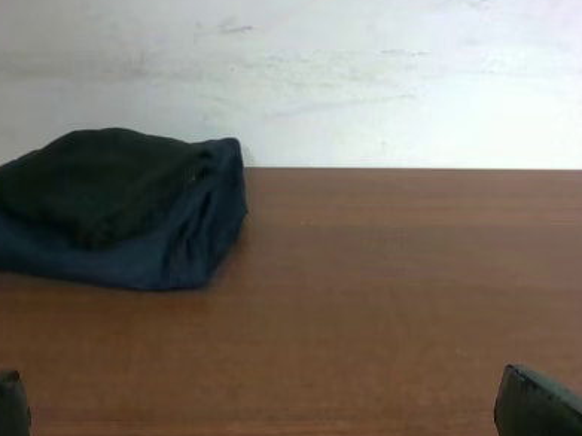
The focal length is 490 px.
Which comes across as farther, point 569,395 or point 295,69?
point 295,69

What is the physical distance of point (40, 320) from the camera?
355mm

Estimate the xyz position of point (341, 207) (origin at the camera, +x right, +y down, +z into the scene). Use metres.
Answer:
(0.054, -0.011, 0.531)

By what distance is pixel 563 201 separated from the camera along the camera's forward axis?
1.834ft

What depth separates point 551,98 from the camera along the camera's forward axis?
597 millimetres

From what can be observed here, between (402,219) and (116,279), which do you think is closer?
(116,279)

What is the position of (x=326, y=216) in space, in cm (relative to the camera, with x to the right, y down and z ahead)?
(3.7, -0.1, 51.3)

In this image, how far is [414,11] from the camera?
546 millimetres

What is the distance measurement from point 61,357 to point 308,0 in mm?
437

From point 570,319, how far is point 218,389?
0.898 feet

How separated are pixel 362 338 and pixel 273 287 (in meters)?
0.088

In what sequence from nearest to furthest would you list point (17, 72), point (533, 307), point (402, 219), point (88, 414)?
point (88, 414)
point (533, 307)
point (402, 219)
point (17, 72)

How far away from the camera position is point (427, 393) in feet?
1.020

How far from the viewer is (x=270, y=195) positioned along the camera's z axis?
55.3cm

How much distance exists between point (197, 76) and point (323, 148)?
0.585 feet

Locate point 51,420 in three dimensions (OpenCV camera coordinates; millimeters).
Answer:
(-144, 122, 280)

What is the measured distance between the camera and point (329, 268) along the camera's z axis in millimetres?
430

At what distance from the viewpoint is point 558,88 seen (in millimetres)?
592

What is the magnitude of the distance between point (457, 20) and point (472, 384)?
41.0 centimetres

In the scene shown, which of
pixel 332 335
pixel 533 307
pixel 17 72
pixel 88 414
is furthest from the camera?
pixel 17 72

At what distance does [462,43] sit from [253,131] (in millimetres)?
262

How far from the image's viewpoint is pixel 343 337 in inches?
13.92

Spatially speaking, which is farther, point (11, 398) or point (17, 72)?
point (17, 72)
